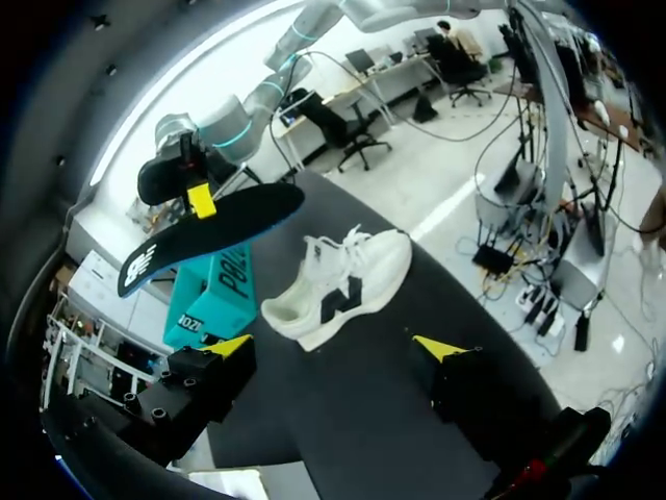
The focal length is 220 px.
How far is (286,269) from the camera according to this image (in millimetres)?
589

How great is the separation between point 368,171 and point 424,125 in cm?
101.6

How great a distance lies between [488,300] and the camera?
79.0 centimetres

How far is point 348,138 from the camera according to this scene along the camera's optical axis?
2026 millimetres

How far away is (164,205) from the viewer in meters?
2.310

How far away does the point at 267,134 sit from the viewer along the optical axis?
8.849 feet

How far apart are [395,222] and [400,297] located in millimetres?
1263

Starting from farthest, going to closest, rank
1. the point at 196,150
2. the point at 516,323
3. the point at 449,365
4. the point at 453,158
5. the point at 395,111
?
1. the point at 395,111
2. the point at 453,158
3. the point at 516,323
4. the point at 196,150
5. the point at 449,365

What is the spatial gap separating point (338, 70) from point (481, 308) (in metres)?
3.586

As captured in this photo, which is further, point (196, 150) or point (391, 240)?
point (391, 240)

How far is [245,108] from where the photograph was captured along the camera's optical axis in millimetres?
386

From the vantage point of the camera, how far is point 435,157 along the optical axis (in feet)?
5.705

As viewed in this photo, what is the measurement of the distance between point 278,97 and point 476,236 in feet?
3.637

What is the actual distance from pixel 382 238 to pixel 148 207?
3.712m

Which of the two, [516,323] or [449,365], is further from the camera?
[516,323]

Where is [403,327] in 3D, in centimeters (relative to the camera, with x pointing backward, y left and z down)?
(-32.9, -11.1, 11.5)

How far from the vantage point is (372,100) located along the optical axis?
2.680m

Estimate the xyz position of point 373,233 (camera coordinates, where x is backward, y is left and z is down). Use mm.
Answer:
(-490, -88, -49)

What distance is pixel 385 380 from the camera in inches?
11.44

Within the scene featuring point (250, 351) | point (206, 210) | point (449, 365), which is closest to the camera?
point (449, 365)

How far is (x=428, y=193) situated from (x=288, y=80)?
138.2 centimetres

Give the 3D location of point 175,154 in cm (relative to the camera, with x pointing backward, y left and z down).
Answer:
(-22.7, 22.4, -14.3)

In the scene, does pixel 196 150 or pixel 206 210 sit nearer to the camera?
pixel 206 210
